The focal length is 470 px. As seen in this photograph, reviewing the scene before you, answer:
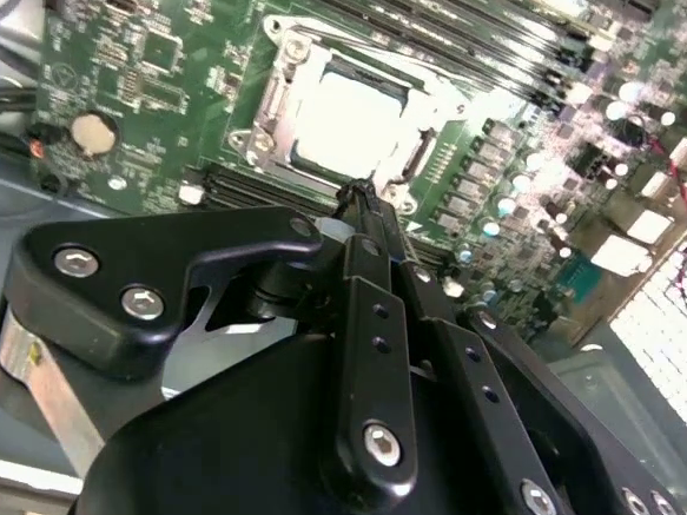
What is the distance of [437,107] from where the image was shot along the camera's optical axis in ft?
0.728

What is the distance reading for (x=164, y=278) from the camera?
0.080 meters

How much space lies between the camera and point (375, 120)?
220 millimetres

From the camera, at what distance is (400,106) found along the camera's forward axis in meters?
0.217

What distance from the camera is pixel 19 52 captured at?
0.223 meters

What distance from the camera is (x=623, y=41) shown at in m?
0.212

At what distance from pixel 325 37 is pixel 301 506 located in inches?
7.69

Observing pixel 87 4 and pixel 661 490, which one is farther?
pixel 87 4

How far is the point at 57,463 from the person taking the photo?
0.428 ft

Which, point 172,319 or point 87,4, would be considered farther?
point 87,4

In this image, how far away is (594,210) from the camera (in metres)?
0.255

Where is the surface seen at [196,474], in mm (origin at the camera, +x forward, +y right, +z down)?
(57, -18, 27)

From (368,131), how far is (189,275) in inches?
6.22

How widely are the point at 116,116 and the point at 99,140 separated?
15mm

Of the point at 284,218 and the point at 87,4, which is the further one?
the point at 87,4

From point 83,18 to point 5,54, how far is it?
0.185 ft

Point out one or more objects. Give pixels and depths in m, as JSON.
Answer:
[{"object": "socket", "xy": [269, 109], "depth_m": 0.219}, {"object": "bright cpu", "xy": [348, 126], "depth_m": 0.221}]

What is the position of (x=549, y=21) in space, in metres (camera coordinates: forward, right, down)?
(0.206, 0.092, -0.105)
